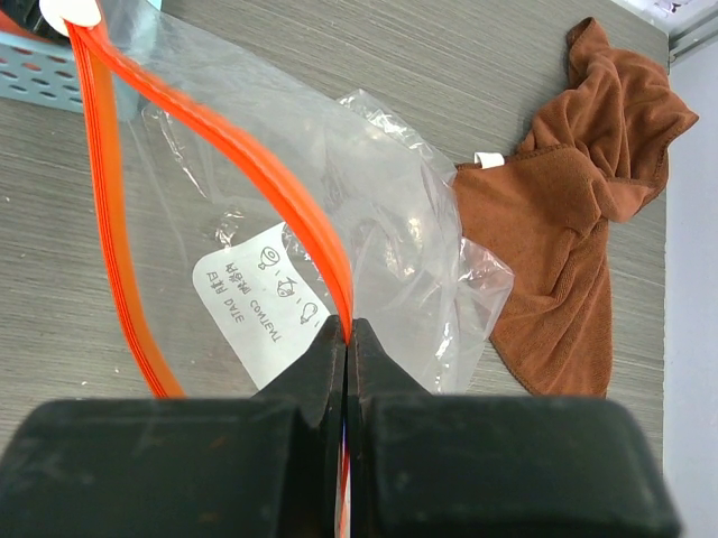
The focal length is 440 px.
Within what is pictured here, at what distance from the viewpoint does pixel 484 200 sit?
39.1cm

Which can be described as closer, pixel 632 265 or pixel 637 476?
pixel 637 476

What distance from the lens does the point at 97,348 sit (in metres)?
0.269

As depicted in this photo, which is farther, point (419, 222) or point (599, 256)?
point (599, 256)

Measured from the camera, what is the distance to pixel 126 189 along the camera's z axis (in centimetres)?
28.9

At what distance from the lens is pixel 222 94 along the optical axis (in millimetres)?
324

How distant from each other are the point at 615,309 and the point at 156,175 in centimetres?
43.3

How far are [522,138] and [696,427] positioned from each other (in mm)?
344

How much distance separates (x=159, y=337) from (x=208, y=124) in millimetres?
195

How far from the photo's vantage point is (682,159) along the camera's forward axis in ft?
1.719

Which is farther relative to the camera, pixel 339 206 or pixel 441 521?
pixel 339 206

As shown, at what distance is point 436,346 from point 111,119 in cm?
26.9

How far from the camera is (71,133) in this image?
11.03 inches

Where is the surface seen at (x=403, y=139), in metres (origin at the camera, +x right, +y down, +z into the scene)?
(0.042, -0.113, 0.370)

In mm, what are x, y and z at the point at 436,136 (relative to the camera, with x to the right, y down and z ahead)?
(74, -121, 387)

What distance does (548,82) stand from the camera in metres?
0.448

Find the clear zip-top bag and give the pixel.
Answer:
(393, 214)

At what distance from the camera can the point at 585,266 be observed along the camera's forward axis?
396 mm
